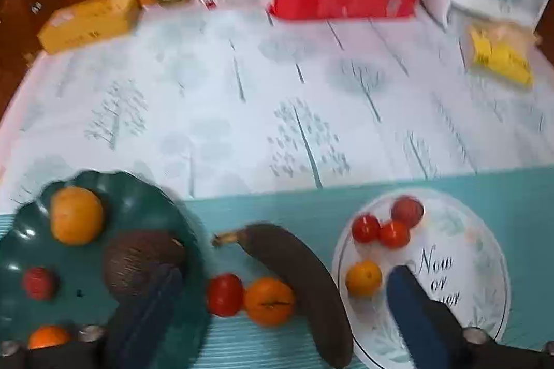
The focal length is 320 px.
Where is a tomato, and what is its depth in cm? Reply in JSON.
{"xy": [225, 294], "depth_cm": 23.1}
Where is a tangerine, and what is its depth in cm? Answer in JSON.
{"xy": [49, 337], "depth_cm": 18.7}
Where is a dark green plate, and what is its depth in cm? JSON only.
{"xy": [18, 250], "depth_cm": 24.0}
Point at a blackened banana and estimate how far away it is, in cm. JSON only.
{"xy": [302, 286], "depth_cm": 23.7}
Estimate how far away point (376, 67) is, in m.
0.431
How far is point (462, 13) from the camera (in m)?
0.471
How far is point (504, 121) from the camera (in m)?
0.397
